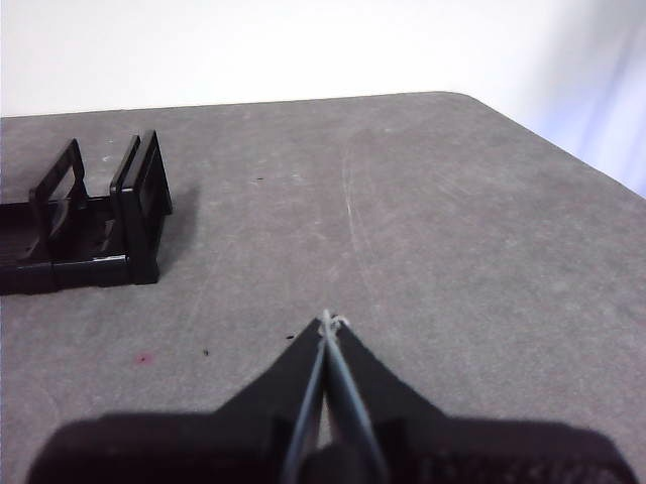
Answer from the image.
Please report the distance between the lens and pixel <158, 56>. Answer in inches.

26.1in

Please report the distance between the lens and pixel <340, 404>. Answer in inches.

4.0in

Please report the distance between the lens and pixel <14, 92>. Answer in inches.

25.5in

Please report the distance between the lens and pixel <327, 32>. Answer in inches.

27.1in

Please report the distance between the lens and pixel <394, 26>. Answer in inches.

27.6in

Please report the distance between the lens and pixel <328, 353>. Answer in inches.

4.4in

